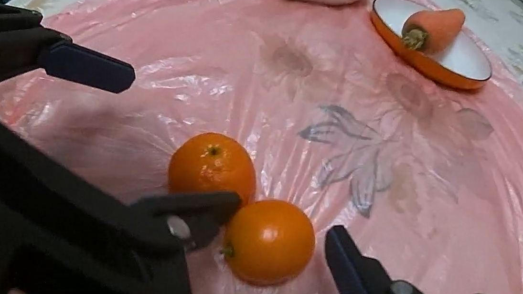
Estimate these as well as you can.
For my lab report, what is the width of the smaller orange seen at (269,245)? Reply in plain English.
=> The width of the smaller orange seen at (269,245) is 41 mm.
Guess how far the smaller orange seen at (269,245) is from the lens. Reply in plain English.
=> Relative to the camera, the smaller orange seen at (269,245) sits at a depth of 118 mm.
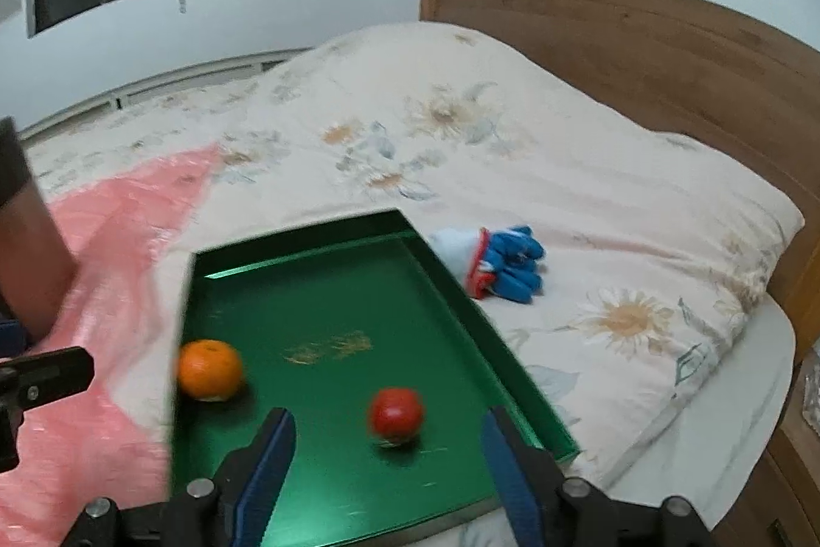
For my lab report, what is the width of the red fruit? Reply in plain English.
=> The width of the red fruit is 30 mm.
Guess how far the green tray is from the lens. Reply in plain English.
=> Relative to the camera, the green tray sits at a depth of 311 mm.
